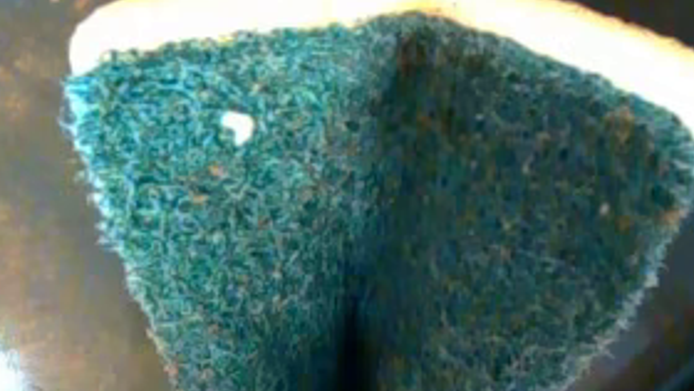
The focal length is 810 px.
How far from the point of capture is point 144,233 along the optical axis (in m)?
0.064

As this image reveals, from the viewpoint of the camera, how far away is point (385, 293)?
0.073 metres

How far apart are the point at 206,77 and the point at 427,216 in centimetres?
2.2

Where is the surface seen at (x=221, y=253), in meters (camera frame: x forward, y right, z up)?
(0.066, -0.010, -0.005)

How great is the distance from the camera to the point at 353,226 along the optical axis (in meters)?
0.072

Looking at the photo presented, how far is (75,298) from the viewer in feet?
0.556

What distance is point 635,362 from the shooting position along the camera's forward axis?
0.605ft

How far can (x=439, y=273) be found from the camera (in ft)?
0.225

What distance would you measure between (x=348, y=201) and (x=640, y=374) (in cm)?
13.9

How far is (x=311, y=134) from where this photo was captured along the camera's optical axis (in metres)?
0.067

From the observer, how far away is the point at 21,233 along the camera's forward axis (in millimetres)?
168

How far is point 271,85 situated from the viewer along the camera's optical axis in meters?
0.064

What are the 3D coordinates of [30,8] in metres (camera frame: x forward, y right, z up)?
(0.166, -0.064, 0.038)

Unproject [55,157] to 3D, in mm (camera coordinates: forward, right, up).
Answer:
(168, -61, 8)

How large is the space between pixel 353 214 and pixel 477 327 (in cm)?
1.5
